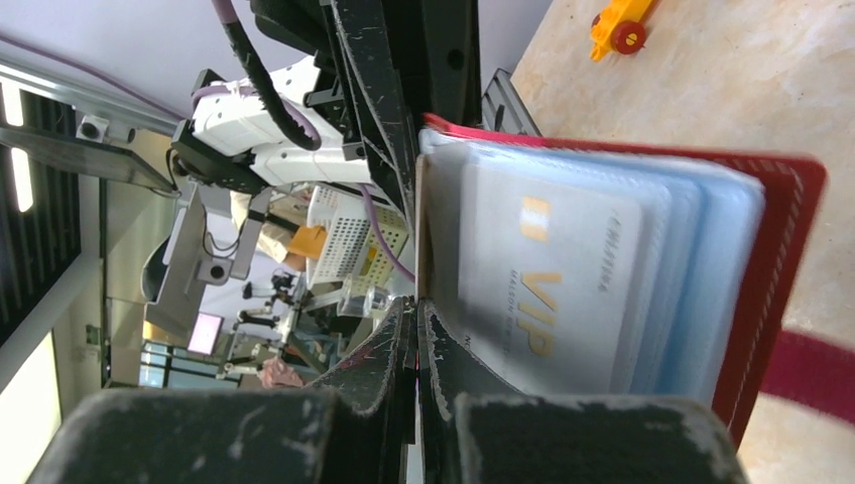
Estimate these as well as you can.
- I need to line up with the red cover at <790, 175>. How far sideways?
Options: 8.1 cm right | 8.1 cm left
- 8.1 cm right
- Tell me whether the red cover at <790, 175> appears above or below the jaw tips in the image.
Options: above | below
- above
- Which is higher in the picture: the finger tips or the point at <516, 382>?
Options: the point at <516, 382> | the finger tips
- the finger tips
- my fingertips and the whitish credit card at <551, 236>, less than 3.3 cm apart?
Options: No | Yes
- No
